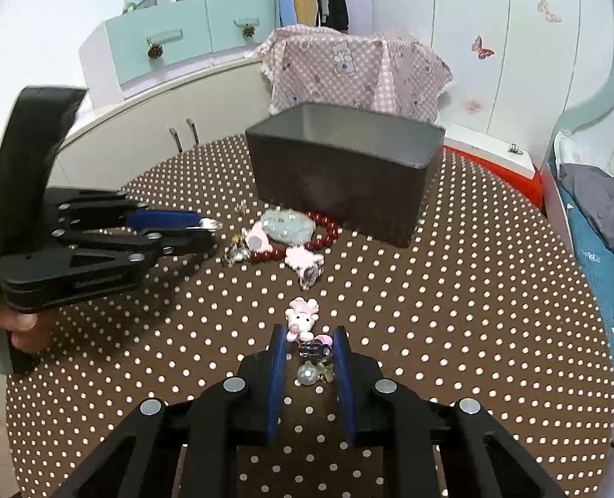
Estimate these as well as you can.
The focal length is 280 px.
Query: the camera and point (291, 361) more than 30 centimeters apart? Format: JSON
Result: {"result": false}
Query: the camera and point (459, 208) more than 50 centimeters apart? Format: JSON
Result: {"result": false}
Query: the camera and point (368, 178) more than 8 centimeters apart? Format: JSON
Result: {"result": true}
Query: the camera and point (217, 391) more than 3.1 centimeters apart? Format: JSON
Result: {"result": true}
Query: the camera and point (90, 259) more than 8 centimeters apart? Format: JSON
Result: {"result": true}
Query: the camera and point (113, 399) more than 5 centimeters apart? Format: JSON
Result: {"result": true}
